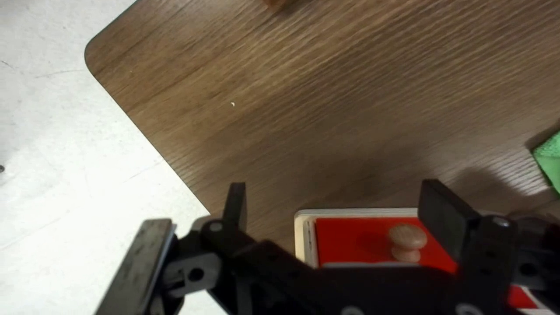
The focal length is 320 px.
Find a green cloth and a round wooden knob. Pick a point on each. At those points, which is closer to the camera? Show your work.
Green cloth: at (547, 152), depth ≈ 22.8 cm
Round wooden knob: at (407, 235), depth ≈ 20.3 cm
Depths: 20.3 < 22.8
Answer: round wooden knob
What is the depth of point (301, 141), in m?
0.249
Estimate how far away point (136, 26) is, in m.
0.224
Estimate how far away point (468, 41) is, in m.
0.208
